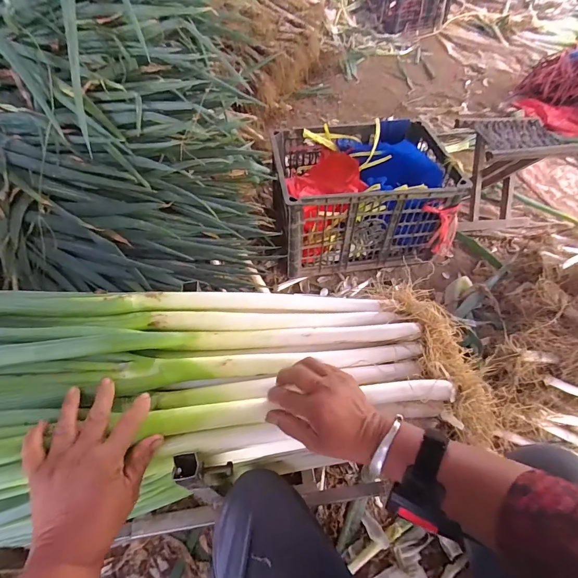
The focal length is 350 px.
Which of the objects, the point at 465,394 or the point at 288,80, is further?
the point at 288,80

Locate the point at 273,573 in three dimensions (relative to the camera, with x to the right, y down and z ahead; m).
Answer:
(-0.017, 0.301, 0.371)

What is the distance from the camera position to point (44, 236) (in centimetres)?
69.5

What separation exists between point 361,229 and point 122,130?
62.7cm

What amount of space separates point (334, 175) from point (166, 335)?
79.9 centimetres

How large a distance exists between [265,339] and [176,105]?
497mm

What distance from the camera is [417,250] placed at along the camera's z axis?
3.481ft

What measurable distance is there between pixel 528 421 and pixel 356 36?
2.439 metres

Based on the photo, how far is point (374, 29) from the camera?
7.474 feet

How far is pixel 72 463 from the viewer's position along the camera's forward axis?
31.6 cm

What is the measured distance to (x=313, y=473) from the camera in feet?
2.368

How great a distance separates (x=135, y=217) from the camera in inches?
29.43

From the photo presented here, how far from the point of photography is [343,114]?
67.21 inches

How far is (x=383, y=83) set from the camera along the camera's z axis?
1975 millimetres

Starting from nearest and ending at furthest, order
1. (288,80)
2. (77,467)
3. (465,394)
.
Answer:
(77,467) → (465,394) → (288,80)

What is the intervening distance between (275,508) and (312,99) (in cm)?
185.7

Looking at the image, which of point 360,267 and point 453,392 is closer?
point 453,392

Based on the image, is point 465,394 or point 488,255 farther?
point 488,255

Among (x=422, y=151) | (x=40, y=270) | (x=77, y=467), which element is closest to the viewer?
(x=77, y=467)

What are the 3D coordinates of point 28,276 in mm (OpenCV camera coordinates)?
(-540, -27, 729)

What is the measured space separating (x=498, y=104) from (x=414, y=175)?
122.8cm

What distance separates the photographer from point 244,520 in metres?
0.412

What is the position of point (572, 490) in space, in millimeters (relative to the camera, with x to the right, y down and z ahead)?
(219, 156, 272)
